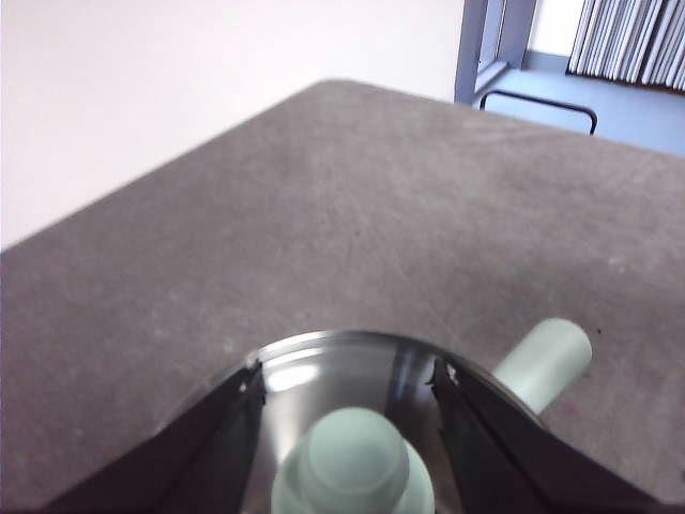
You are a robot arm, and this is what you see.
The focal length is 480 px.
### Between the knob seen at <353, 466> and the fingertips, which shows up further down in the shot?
the knob seen at <353, 466>

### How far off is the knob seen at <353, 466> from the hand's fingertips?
3.0 cm

